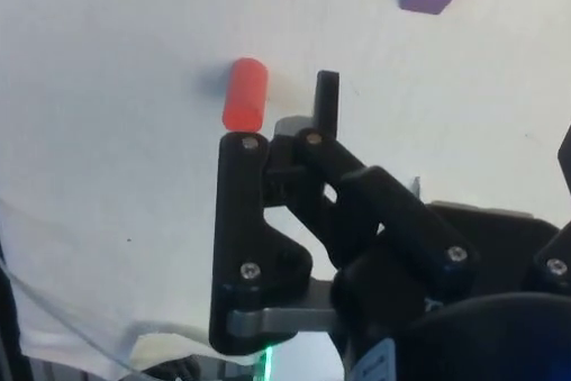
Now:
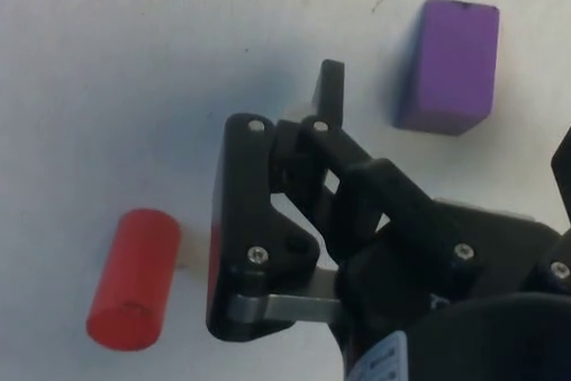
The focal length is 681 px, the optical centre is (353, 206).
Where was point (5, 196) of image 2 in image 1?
[167, 47]
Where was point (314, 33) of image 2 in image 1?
out of view
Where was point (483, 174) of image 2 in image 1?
[455, 41]
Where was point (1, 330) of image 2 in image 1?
[151, 141]
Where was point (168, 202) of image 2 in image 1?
[262, 55]
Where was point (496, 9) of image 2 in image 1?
out of view
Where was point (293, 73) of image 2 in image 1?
out of view
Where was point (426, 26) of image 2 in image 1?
out of view
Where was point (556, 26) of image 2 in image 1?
out of view
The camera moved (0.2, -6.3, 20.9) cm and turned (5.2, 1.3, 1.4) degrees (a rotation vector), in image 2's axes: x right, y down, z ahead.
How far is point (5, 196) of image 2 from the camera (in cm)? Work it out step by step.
Match in image 1: (167, 47)
Lens distortion: small
With the camera's turn undone = (167, 47) rotated by (-5.2, -1.3, -1.4) degrees = (150, 115)
Shift in x = 150 - 5 = 145 px
Pixels from centre = 150 - 353 = -203 px
Depth = (focal length · move right - pixels from centre · move ahead) / shift = (681 · 0.2 - (-203) · 20.9) / 145 = (136.2 - (-4242.7)) / 145 = 4378.9 / 145 = 30.2 cm
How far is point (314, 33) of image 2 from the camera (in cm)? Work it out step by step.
Match in image 1: out of view, so can't triangulate
Depth by eye ≈ 26.3 cm
